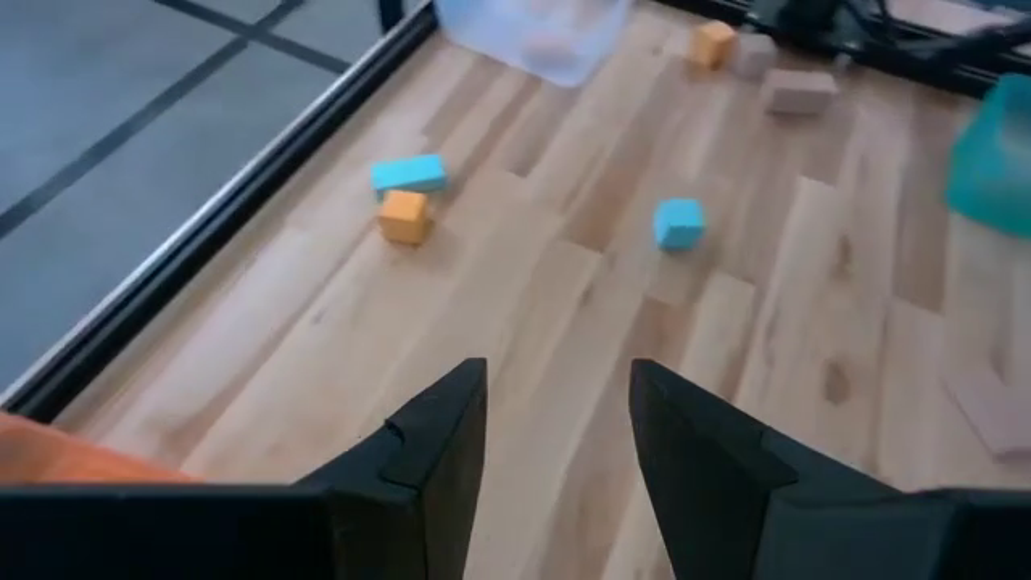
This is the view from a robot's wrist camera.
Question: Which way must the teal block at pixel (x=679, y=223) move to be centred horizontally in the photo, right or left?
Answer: left

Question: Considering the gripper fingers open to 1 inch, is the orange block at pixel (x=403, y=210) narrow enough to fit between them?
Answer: nope

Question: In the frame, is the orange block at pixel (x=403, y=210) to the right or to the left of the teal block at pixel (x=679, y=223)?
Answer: left

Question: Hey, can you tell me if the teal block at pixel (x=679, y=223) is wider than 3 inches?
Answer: nope

